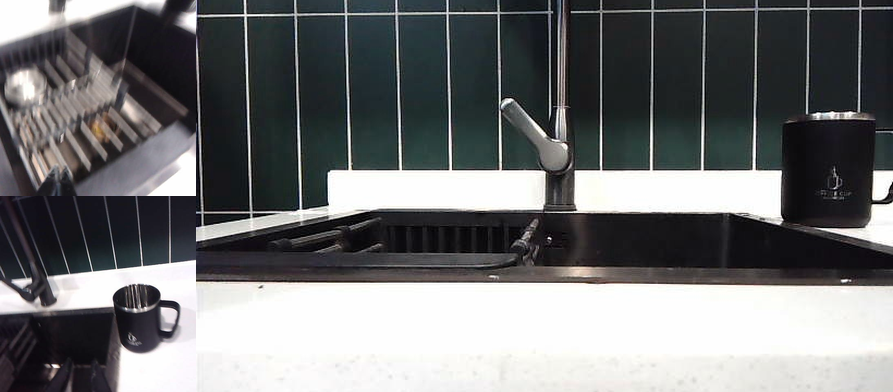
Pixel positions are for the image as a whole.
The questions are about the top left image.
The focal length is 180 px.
The straight-line distance between the gripper tips and the slatted rack at (x=78, y=118) is 25.5 centimetres.
The distance separating the round shiny drain at (x=26, y=86) from the fingertips is 31.1 centimetres.
